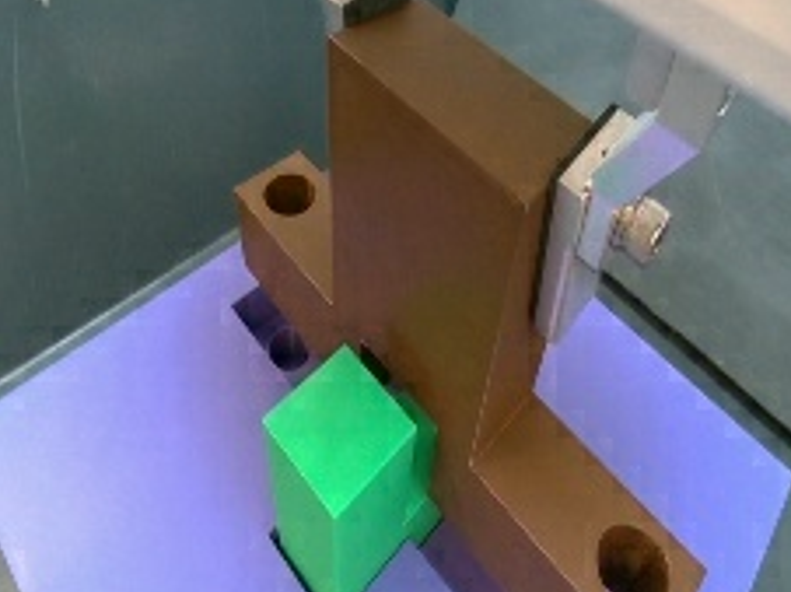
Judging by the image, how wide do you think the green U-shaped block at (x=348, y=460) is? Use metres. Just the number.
0.056
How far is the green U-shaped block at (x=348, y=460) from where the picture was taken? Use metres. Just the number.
0.144
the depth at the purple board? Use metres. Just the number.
0.182
